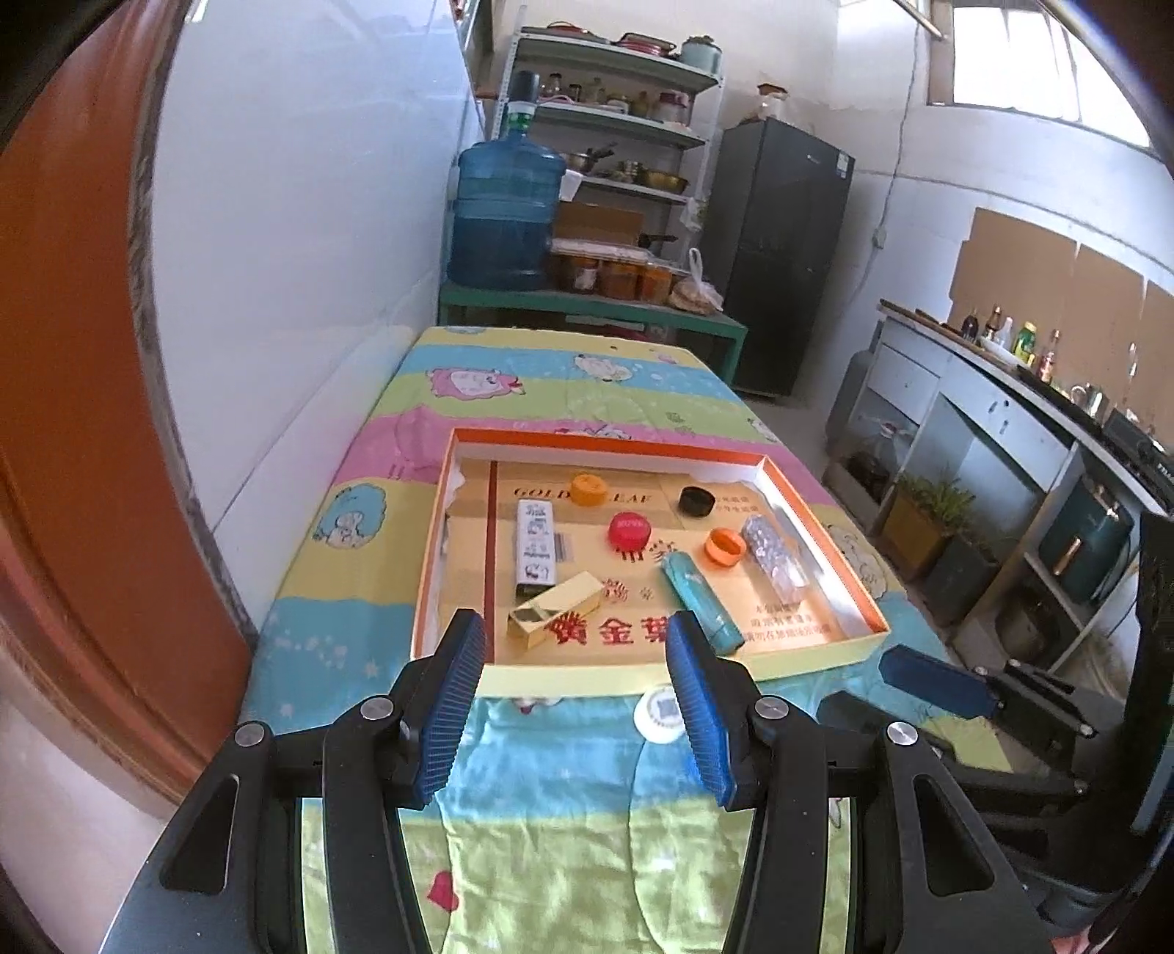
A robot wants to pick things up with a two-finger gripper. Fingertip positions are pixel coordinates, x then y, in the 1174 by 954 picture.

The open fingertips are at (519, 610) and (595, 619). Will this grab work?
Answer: No

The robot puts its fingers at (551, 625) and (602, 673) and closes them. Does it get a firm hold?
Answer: No

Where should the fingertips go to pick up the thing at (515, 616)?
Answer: [[533, 594], [579, 638]]

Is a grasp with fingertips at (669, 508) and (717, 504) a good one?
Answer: Yes

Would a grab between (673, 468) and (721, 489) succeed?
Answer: No

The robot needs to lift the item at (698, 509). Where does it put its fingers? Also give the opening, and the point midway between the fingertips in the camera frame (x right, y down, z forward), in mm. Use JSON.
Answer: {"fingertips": [[668, 496], [721, 517]], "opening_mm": 51, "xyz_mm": [101, 3, 383]}

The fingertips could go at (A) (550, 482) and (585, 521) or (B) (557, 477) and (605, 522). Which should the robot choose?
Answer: B

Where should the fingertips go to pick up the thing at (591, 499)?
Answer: [[558, 489], [620, 503]]

